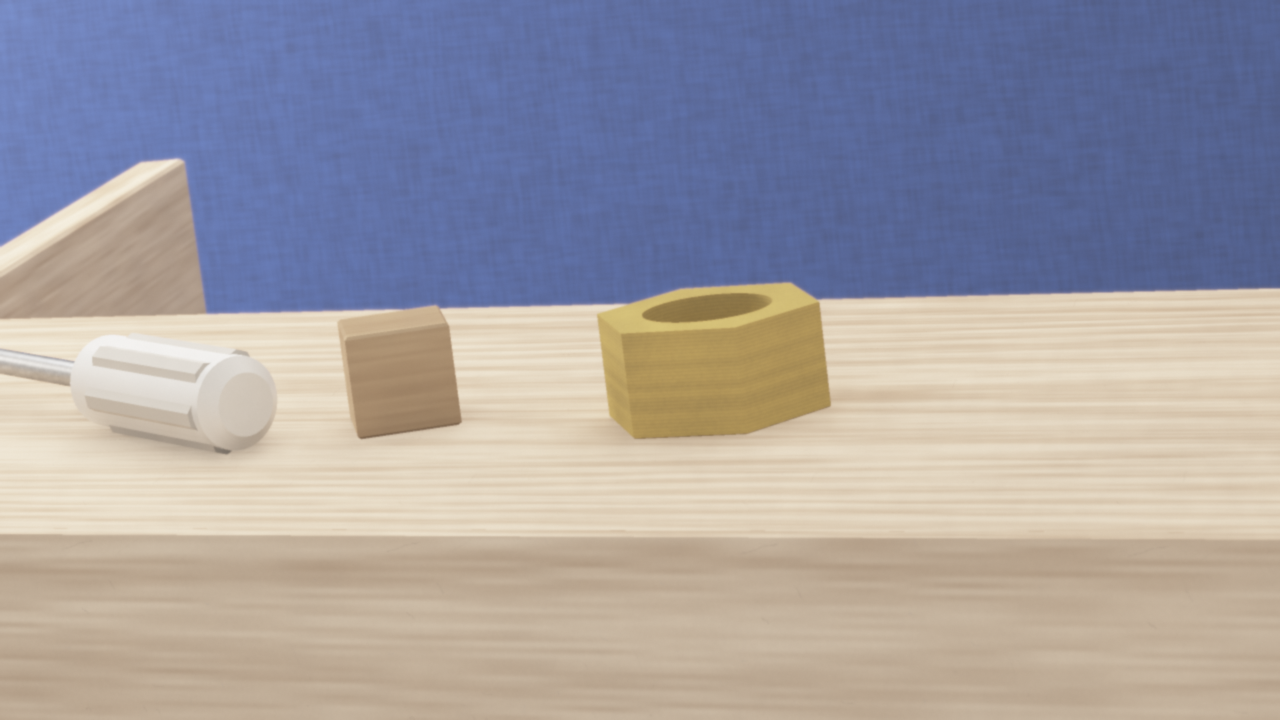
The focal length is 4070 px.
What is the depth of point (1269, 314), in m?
0.803
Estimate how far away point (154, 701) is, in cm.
74.3
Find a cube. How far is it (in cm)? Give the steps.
Pixel: (399, 372)
Opposite edges: (391, 312), (408, 431)
Size in pixels = √((408 - 391)² + (431 - 312)²) = 120 px
Physical size ≈ 2.4 cm
Distance from the camera = focal length × physical size / size in pixels = 4070 × 2.4 / 120 = 81.4 cm
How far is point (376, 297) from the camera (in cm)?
154.7
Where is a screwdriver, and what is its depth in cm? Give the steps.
Pixel: (162, 389)
Opposite edges: (128, 434), (146, 335)
Size in pixels = √((146 - 128)² + (434 - 335)²) = 101 px
Physical size ≈ 2.0 cm
Distance from the camera = focal length × physical size / size in pixels = 4070 × 2.0 / 101 = 80.6 cm
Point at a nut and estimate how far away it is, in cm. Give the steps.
Pixel: (714, 360)
Opposite edges: (604, 373), (824, 349)
Size in pixels = √((824 - 604)² + (373 - 349)²) = 221 px
Physical size ≈ 4.2 cm
Distance from the camera = focal length × physical size / size in pixels = 4070 × 4.2 / 221 = 77.3 cm
